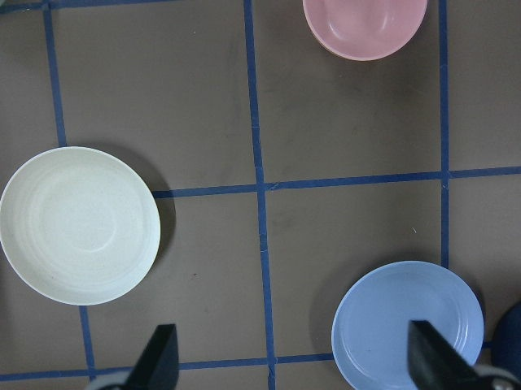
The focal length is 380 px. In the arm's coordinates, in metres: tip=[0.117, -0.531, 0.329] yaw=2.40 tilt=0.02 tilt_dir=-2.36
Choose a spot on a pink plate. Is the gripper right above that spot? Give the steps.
Pink plate: at (362, 30)
Going straight down, the gripper lands at: (272, 221)
Gap right in the image ≈ 0.114 m
Gap up in the image ≈ 0.236 m
Image right, in the arm's axes = (cos(yaw), sin(yaw)) = (cos(2.40), sin(2.40)) = (-0.737, 0.675)
Image up, in the arm's axes = (-sin(yaw), cos(yaw)) = (-0.675, -0.737)
Move = gap right × image right + gap up × image up = 0.114 × (-0.737, 0.675) + 0.236 × (-0.675, -0.737) = (-0.243, -0.097) m
Goal = tip + move = (0.117, -0.531) + (-0.243, -0.097) = (-0.126, -0.628) m
Length of the move = √((-0.243)² + (-0.097)²) = 0.262 m
Lined up (within 0.02 m)? 0.262 ≥ 0.02, so no
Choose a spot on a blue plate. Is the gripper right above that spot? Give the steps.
Blue plate: at (402, 292)
Going straight down, the gripper lands at: (272, 221)
Gap right in the image ≈ 0.172 m
Gap up in the image ≈ -0.099 m
Image right, in the arm's axes = (cos(yaw), sin(yaw)) = (cos(2.40), sin(2.40)) = (-0.737, 0.675)
Image up, in the arm's axes = (-sin(yaw), cos(yaw)) = (-0.675, -0.737)
Move = gap right × image right + gap up × image up = 0.172 × (-0.737, 0.675) + (-0.099) × (-0.675, -0.737) = (-0.060, 0.189) m
Goal = tip + move = (0.117, -0.531) + (-0.060, 0.189) = (0.057, -0.342) m
Length of the move = √((-0.060)² + 0.189²) = 0.198 m
Lined up (within 0.02 m)? 0.198 ≥ 0.02, so no
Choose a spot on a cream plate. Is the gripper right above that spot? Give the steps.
Cream plate: at (80, 229)
Going straight down, the gripper lands at: (272, 221)
Gap right in the image ≈ -0.249 m
Gap up in the image ≈ -0.004 m
Image right, in the arm's axes = (cos(yaw), sin(yaw)) = (cos(2.40), sin(2.40)) = (-0.737, 0.675)
Image up, in the arm's axes = (-sin(yaw), cos(yaw)) = (-0.675, -0.737)
Move = gap right × image right + gap up × image up = -0.249 × (-0.737, 0.675) + (-0.004) × (-0.675, -0.737) = (0.186, -0.165) m
Goal = tip + move = (0.117, -0.531) + (0.186, -0.165) = (0.303, -0.696) m
Length of the move = √(0.186² + (-0.165)²) = 0.249 m
Lined up (within 0.02 m)? 0.249 ≥ 0.02, so no
